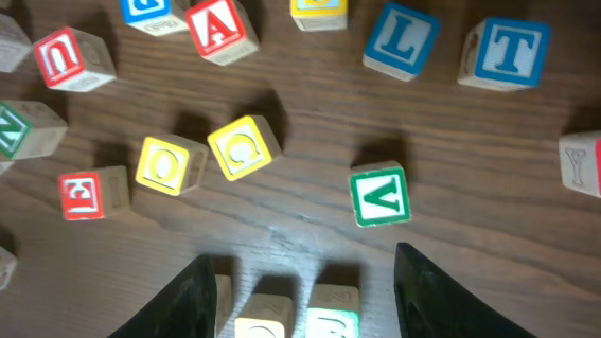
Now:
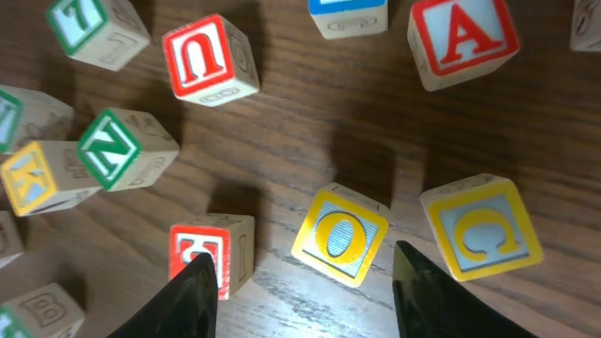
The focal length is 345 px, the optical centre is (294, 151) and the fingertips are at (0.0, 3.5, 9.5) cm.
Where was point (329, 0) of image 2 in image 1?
[136, 13]
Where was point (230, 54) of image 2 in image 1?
[80, 54]
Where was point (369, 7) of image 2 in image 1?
[161, 16]
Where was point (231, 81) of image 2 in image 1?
[85, 72]
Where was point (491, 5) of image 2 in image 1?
[228, 10]
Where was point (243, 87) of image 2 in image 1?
[99, 76]
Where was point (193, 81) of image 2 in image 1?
[58, 74]
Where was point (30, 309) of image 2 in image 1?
out of view
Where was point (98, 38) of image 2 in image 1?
out of view
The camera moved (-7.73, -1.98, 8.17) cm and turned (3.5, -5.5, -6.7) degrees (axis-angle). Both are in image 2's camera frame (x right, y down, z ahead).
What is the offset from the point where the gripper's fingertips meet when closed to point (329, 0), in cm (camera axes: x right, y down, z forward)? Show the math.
In image 1: (136, 13)
Lens distortion: small
With the camera's turn undone = (136, 13) rotated by (-3.5, 5.5, 6.7) degrees = (192, 27)
Shift in x = 192 − 329 = -137 px
Pixels from centre = 192 − 294 = -102 px
Depth = (focal length × move right − pixels from centre × move ahead) ÷ shift = (345 × (-7.73) − (-102) × 8.17) ÷ (-137) = (-2666.85 − (-833.34)) ÷ (-137) = -1833.51 ÷ (-137) = 13.4 cm
Right of the camera = (x − centre x) × depth ÷ focal length = (329 − 294) × 13.4 ÷ 345 = 1.4 cm
Down from the camera = (y − centre y) × depth ÷ focal length = (0 − 151) × 13.4 ÷ 345 = -5.9 cm
From the fingertips = (right, down, depth) − fingertips = (1.4, -5.9, 13.4) − (0.0, 3.5, 9.5) = (1.4, -9.4, 3.9) cm
Would the fingertips close on that exact spot? no
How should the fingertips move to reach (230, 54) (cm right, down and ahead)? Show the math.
In image 1: (80, 54)
Lens distortion: small
With the camera's turn undone = (80, 54) rotated by (-3.5, 5.5, 6.7) degrees = (137, 60)
Shift in x = 137 − 230 = -93 px
Pixels from centre = 137 − 294 = -157 px
Depth = (focal length × move right − pixels from centre × move ahead) ÷ shift = (345 × (-7.73) − (-157) × 8.17) ÷ (-93) = (-2666.85 − (-1282.69)) ÷ (-93) = -1384.16 ÷ (-93) = 14.9 cm
Right of the camera = (x − centre x) × depth ÷ focal length = (230 − 294) × 14.9 ÷ 345 = -2.8 cm
Down from the camera = (y − centre y) × depth ÷ focal length = (54 − 151) × 14.9 ÷ 345 = -4.2 cm
From the fingertips = (right, down, depth) − fingertips = (-2.8, -4.2, 14.9) − (0.0, 3.5, 9.5) = (-2.8, -7.7, 5.4) cm
Would the fingertips close on that exact spot? no
